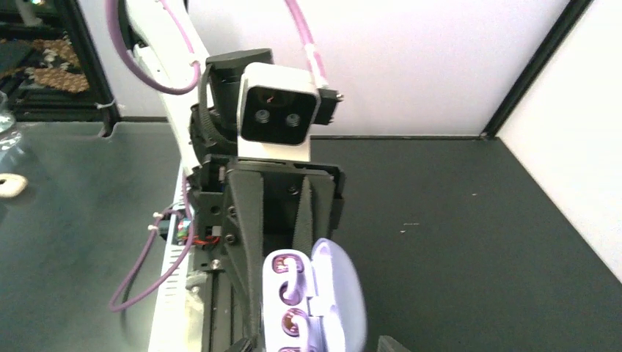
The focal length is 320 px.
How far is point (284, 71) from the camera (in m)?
0.187
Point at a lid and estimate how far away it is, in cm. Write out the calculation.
Position in the image: (337, 285)
Edges: (320, 300), (361, 289)
Span in the image = sqrt((361 - 320)**2 + (300 - 289)**2) = 42 px
Physical span ~ 2.0 cm
Distance from the camera = focal length * physical span / span in the image = 320 * 2.0 / 42 = 15.2 cm
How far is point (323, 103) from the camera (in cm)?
19.3
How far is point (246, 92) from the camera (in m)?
0.174
